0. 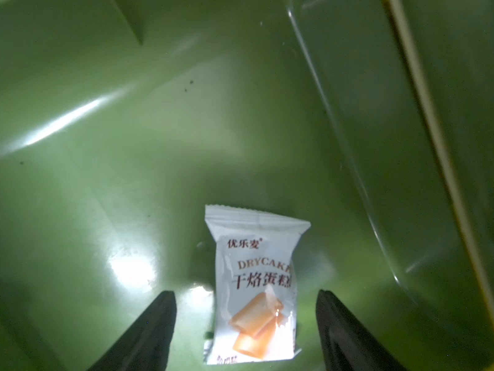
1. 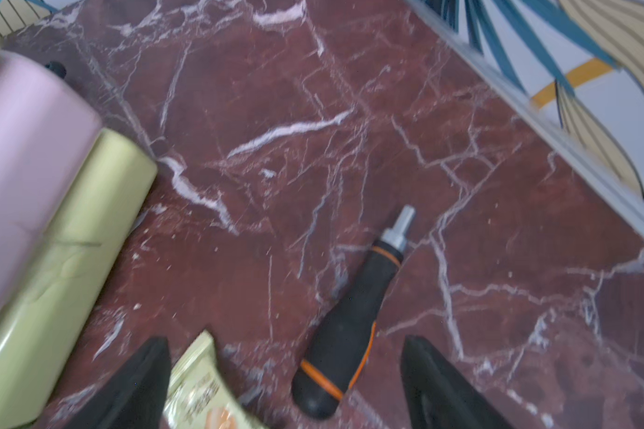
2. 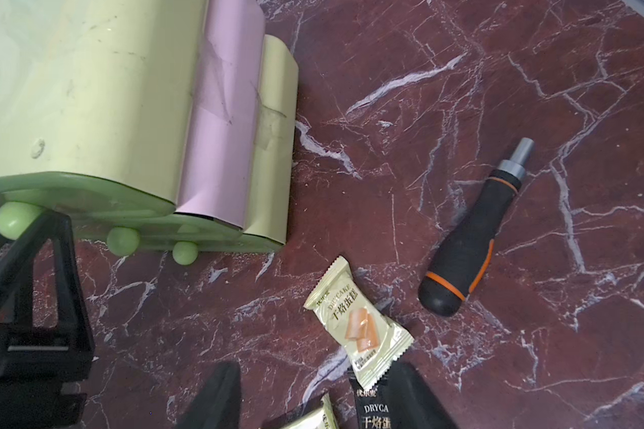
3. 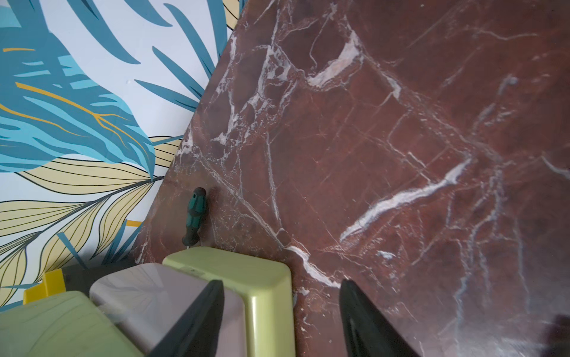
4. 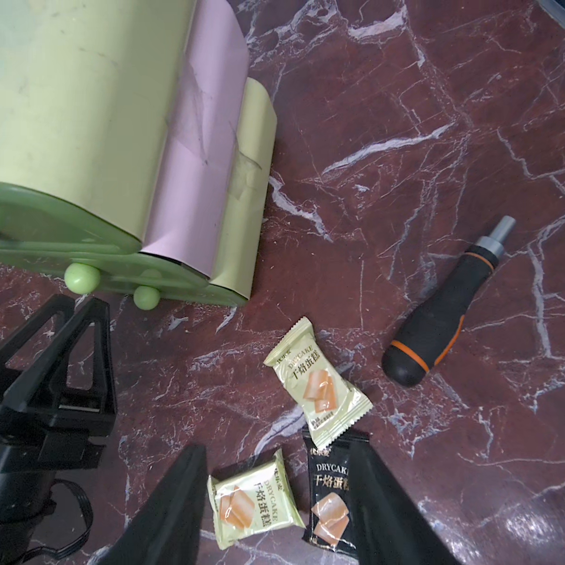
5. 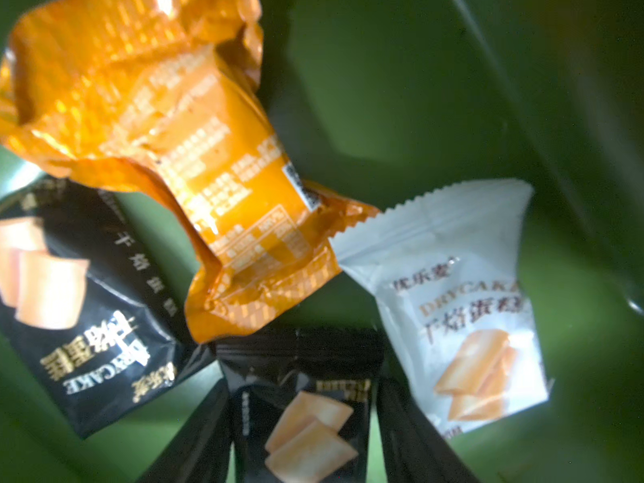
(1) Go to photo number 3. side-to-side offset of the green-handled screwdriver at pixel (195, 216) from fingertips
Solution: Seen from the wrist camera, the green-handled screwdriver at pixel (195, 216) is offset from the fingertips by 146 mm left.
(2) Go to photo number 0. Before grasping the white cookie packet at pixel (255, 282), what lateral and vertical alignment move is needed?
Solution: To center the white cookie packet at pixel (255, 282) on the tool axis, the gripper moves 4 mm right and 3 mm up.
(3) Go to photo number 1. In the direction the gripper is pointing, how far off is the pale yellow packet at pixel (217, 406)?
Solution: In the gripper's forward direction, the gap from the tips to the pale yellow packet at pixel (217, 406) measures 61 mm.
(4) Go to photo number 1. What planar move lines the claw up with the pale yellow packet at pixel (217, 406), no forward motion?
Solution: In the wrist camera view, aligning the jaws with the pale yellow packet at pixel (217, 406) takes a move of 46 mm left and 139 mm down.
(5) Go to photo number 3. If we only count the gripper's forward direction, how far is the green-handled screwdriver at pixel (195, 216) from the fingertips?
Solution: The forward distance from the fingertips along the gripper's pointing direction to the green-handled screwdriver at pixel (195, 216) is 210 mm.
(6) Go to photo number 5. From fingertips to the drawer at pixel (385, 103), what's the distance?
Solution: The distance separating the drawer at pixel (385, 103) from the fingertips is 94 mm.
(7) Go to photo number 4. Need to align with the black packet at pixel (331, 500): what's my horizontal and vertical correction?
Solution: Pointing the fingers straight at the black packet at pixel (331, 500) calls for a shift of 41 mm right and 163 mm down.
